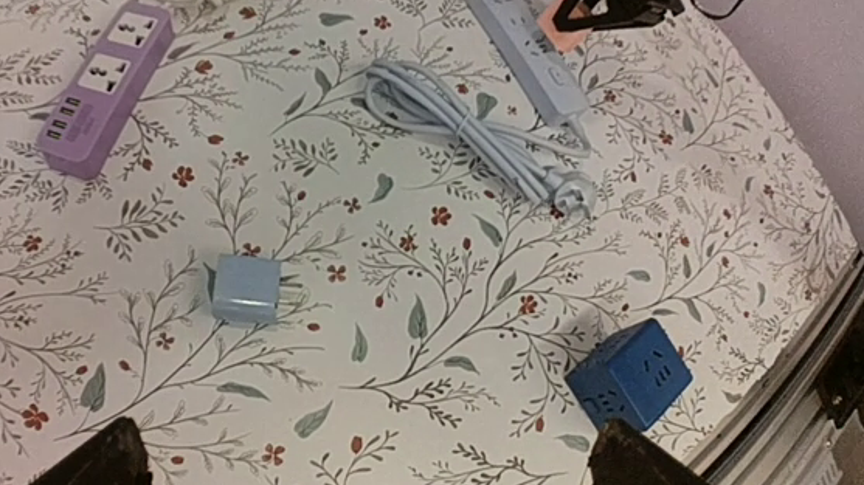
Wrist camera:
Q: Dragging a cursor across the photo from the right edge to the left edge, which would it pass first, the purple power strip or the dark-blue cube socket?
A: The dark-blue cube socket
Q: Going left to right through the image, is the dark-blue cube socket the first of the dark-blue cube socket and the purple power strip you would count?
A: No
